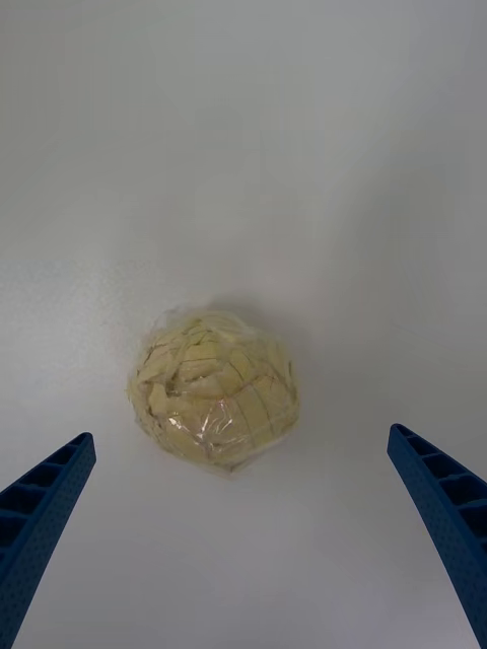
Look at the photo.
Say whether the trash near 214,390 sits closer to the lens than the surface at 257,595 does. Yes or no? Yes.
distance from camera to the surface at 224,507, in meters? 0.201
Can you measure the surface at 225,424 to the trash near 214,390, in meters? 0.012
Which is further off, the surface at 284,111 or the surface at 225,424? surface at 284,111
